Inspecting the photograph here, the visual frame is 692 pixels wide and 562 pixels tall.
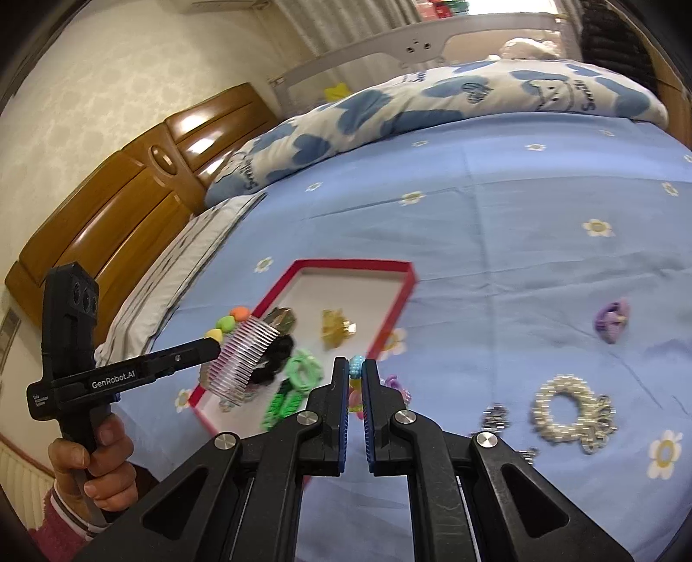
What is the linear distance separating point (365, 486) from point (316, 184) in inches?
28.61

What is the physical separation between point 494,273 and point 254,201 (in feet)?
2.623

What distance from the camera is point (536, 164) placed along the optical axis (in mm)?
384

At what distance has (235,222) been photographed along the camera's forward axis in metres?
0.781

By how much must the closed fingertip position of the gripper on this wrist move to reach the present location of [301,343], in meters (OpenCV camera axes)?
(-0.066, 0.022, 0.204)

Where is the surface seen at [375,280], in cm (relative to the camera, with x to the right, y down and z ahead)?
(3.1, -2.2, 35.7)

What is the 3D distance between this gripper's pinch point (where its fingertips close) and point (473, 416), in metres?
0.135

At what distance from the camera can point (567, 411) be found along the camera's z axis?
0.151m

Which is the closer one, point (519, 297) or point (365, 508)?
point (365, 508)

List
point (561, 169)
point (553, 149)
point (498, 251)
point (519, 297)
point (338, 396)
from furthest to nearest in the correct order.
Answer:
point (553, 149)
point (561, 169)
point (498, 251)
point (519, 297)
point (338, 396)

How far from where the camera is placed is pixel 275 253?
53.2 cm

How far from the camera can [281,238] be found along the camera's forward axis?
568 millimetres

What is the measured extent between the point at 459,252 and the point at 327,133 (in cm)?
71.2

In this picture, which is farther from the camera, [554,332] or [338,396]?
[554,332]

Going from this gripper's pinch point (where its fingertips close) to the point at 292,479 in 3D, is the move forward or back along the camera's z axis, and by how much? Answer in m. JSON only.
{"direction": "back", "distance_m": 0.079}

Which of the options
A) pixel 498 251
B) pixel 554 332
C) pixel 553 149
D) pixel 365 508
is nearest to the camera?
pixel 365 508

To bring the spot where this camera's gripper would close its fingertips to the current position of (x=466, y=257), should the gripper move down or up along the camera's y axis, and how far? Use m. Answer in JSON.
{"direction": "up", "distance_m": 0.087}

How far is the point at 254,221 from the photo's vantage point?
2.407 ft

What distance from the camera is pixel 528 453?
0.146 metres

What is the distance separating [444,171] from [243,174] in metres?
0.767

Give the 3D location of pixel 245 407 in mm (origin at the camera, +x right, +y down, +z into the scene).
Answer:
(-131, 135, 290)

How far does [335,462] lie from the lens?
2.43 inches

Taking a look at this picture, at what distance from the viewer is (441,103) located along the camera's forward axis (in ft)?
2.025

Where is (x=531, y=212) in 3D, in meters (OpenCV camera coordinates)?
(0.266, -0.126, 0.314)

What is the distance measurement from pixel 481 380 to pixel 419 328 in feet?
0.297

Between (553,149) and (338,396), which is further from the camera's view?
(553,149)

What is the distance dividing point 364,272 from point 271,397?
0.676 ft
